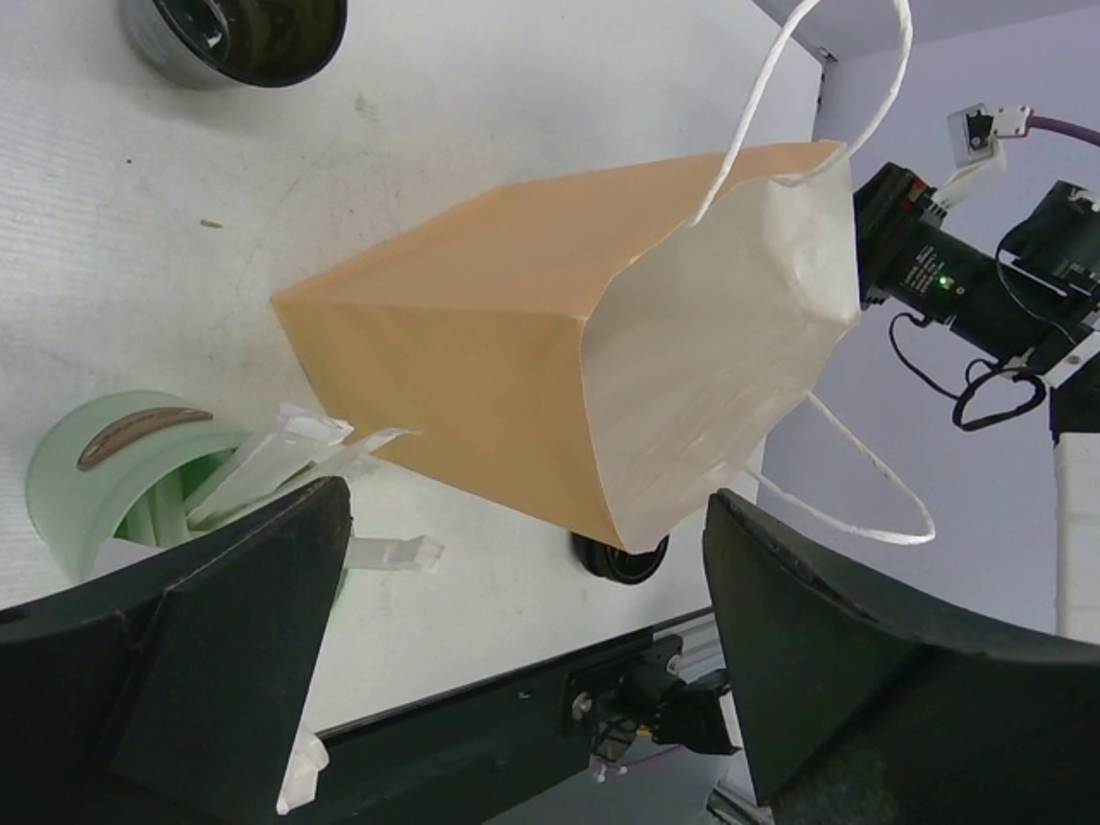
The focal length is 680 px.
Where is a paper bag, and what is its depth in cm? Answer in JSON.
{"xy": [543, 275], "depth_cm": 27.6}
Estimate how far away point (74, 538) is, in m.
0.26
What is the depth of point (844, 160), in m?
0.35
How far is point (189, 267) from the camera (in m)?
0.39
